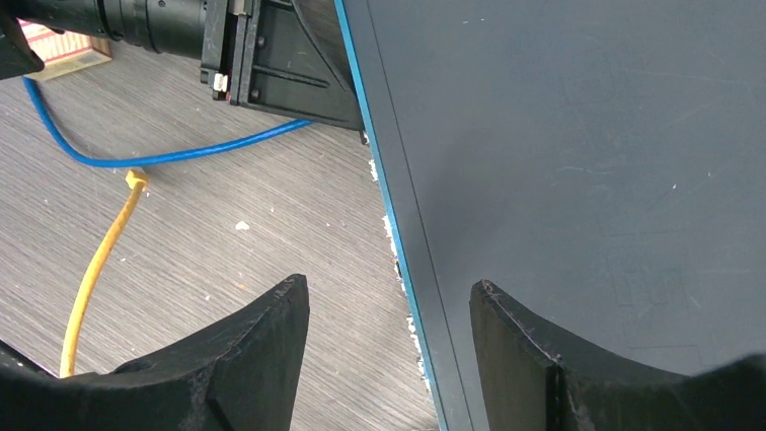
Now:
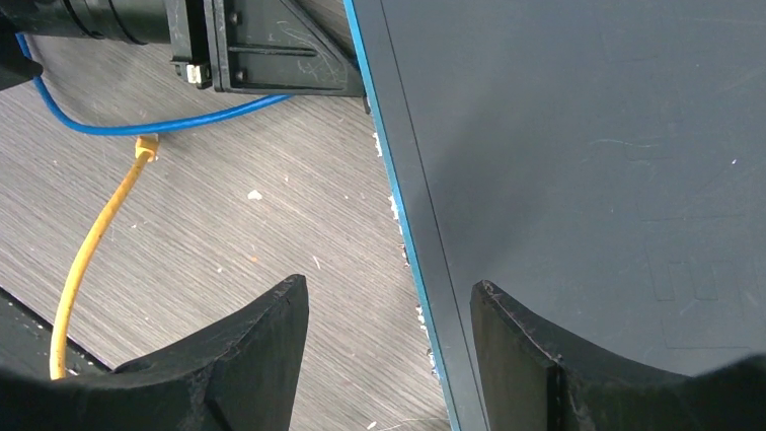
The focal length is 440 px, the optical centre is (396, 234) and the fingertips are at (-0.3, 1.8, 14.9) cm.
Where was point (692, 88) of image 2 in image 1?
[632, 126]
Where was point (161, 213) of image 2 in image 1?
[151, 246]
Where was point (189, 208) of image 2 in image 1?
[179, 240]
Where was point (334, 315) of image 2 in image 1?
[318, 336]
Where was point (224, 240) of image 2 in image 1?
[212, 269]
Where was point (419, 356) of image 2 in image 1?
[400, 370]
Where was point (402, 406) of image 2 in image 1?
[385, 420]
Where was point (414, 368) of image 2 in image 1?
[395, 382]
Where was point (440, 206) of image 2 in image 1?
[429, 223]
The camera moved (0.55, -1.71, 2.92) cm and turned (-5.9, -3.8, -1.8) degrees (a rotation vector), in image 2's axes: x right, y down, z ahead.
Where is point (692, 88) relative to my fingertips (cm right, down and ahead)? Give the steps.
Same point in image 1: (632, 126)
Lens distortion: small
With the camera's turn undone = (632, 126) rotated by (5.9, 3.8, 1.8) degrees = (684, 80)
Disparity in x = 684 - 692 = -8 px, too small to triangulate
Depth ≈ 21.1 cm
Right of the camera ≈ 14.4 cm
Down from the camera ≈ -7.1 cm
Offset = (right, down, depth) - fingertips = (14.4, -7.1, 21.1) - (-0.3, 1.8, 14.9) = (14.7, -8.9, 6.2) cm
Between the fingers? no
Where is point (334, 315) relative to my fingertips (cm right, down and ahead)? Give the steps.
Same point in image 1: (318, 336)
Lens distortion: small
With the camera's turn undone = (318, 336) rotated by (5.9, 3.8, 1.8) degrees = (347, 286)
Disparity in y = 286 - 315 = -29 px
Pixels from centre = 286 - 234 = 52 px
Depth = (focal length · move down - pixels from centre · move ahead) / disparity = (440 · (-1.71) - 52 · 2.92) / (-29) = (-752.4 - 151.84) / (-29) = -904.24 / (-29) = 31.2 cm
Right of the camera = (x - centre x) · depth / focal length = (334 - 396) · 31.2 / 440 = -4.4 cm
Down from the camera = (y - centre y) · depth / focal length = (315 - 234) · 31.2 / 440 = 5.7 cm
Offset = (right, down, depth) - fingertips = (-4.4, 5.7, 31.2) - (-0.3, 1.8, 14.9) = (-4.1, 3.9, 16.3) cm
Between the fingers? no
